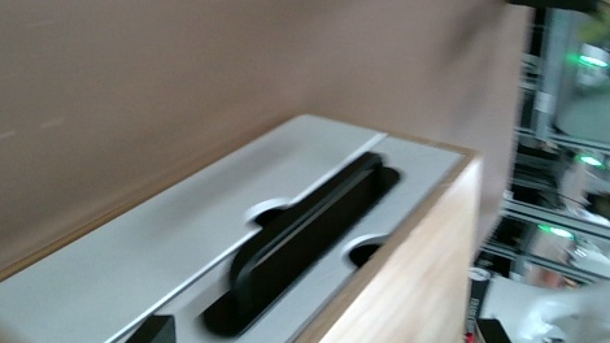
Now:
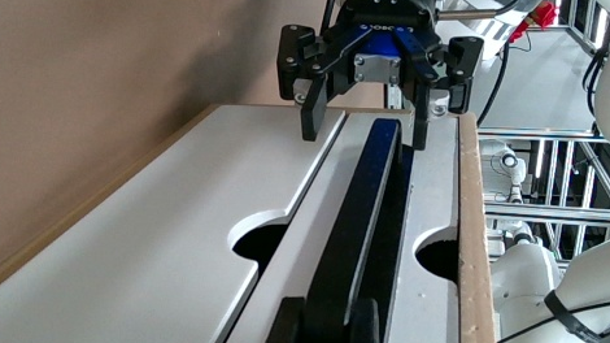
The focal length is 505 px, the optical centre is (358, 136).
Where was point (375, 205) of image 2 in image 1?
[318, 210]
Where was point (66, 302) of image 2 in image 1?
[156, 226]
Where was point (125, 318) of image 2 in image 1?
[178, 242]
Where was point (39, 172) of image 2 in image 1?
[161, 149]
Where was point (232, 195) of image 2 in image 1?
[269, 183]
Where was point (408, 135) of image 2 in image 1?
[411, 162]
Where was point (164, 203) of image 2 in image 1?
[228, 180]
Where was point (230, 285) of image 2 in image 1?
[236, 238]
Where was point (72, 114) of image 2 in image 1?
[185, 116]
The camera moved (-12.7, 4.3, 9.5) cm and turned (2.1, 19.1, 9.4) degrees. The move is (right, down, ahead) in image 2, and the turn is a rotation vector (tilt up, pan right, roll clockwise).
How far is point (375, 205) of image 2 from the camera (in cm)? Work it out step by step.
Match in image 1: (318, 210)
Lens distortion: small
Without the rotation = (318, 210) rotated by (-2.1, -19.1, -9.4) degrees = (153, 257)
Shift in x = 153 - 375 = -222 px
Pixels from centre = 153 - 358 = -205 px
Depth = (focal length * move right - pixels from centre * move ahead) / shift = (505 * (-12.7) - (-205) * 9.5) / (-222) = (-6413.5 - (-1947.5)) / (-222) = -4466 / (-222) = 20.1 cm
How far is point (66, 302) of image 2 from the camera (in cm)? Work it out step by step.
Match in image 1: (156, 226)
Lens distortion: small
Without the rotation = (156, 226) rotated by (-2.1, -19.1, -9.4) degrees = (-56, 323)
Shift in x = -56 - 66 = -122 px
Pixels from centre = -56 - 358 = -414 px
Depth = (focal length * move right - pixels from centre * move ahead) / shift = (505 * (-12.7) - (-414) * 9.5) / (-122) = (-6413.5 - (-3933)) / (-122) = -2480.5 / (-122) = 20.3 cm
